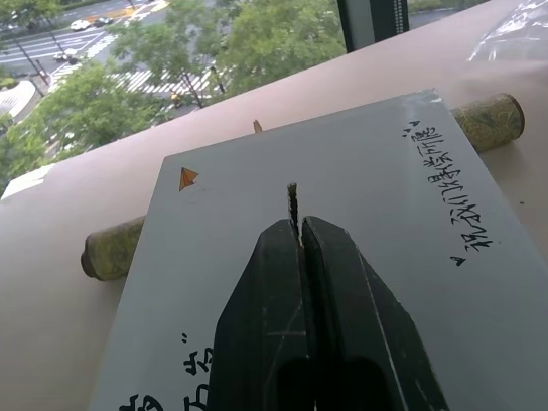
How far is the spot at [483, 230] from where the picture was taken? roughly 4.4 in
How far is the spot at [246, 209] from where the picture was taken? roughly 5.6 in
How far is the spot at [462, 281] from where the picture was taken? roughly 4.1 in
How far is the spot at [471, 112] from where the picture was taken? roughly 11.6 in
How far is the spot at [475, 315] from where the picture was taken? roughly 3.8 in
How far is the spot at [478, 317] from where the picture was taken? roughly 3.8 in
